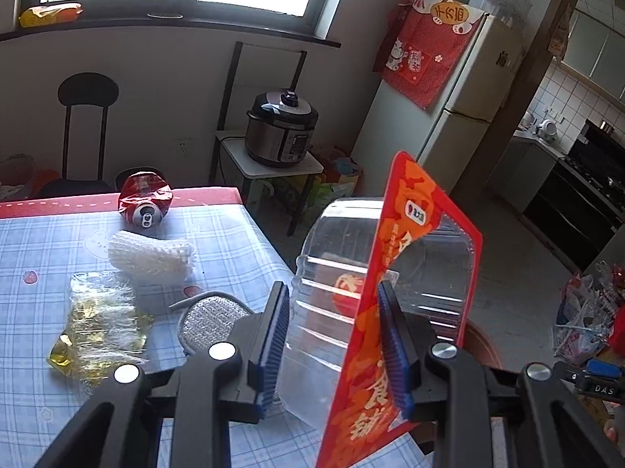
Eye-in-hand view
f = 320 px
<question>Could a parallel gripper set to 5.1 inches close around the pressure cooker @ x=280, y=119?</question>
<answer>no</answer>
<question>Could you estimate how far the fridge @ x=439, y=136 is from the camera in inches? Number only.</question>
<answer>55.9</answer>
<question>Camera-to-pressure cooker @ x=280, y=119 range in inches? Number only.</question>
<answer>45.7</answer>
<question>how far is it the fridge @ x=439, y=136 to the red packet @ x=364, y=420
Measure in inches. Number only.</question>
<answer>57.9</answer>
